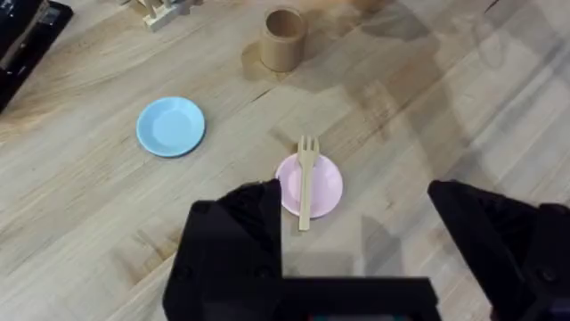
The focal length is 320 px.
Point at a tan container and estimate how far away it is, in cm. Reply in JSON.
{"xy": [283, 31], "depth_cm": 42.5}
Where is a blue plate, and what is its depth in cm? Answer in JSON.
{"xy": [171, 123], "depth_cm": 39.5}
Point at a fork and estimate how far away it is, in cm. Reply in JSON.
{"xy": [307, 147], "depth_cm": 38.5}
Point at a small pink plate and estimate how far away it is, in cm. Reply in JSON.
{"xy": [327, 178], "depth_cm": 38.1}
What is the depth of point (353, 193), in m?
0.38
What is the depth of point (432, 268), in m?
0.36
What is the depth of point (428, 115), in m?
0.43
